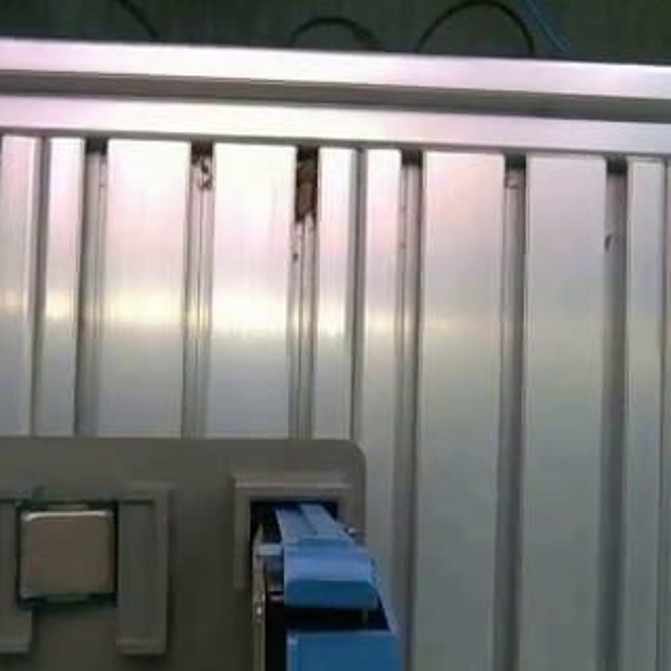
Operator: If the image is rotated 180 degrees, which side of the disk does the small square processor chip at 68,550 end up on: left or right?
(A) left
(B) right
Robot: (B) right
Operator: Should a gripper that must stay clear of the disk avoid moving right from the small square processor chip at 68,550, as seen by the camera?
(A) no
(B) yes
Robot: (B) yes
